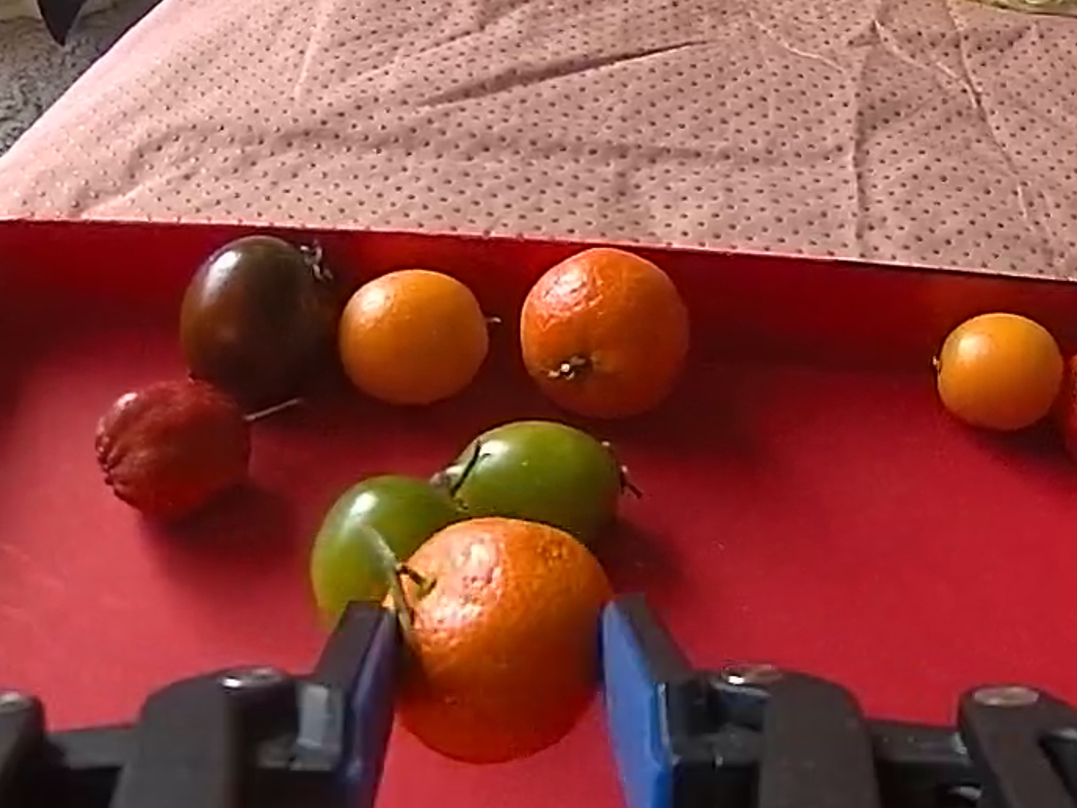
The tangerine at column 607, row 322 is approximately 4 centimeters in width.
The distance from the camera to the tangerine at column 607, row 322 comes out to 27 centimeters.
